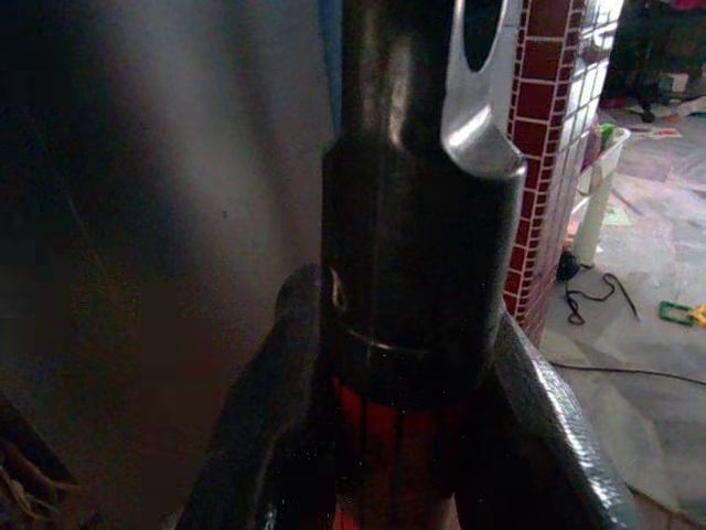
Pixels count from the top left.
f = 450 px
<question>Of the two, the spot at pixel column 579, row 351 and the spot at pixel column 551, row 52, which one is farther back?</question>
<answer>The spot at pixel column 579, row 351 is further.</answer>
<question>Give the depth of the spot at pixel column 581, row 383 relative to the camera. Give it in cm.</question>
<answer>94.4 centimetres.</answer>
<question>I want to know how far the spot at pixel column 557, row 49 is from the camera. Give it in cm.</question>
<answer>It's roughly 52.7 centimetres from the lens.</answer>
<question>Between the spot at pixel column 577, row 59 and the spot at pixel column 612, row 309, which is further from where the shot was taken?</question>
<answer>The spot at pixel column 612, row 309 lies farther out.</answer>
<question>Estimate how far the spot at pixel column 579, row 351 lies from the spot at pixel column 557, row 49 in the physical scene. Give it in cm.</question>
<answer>Approximately 71.7 centimetres.</answer>
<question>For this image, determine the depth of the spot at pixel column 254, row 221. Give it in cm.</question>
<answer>Roughly 67.1 centimetres from the viewpoint.</answer>
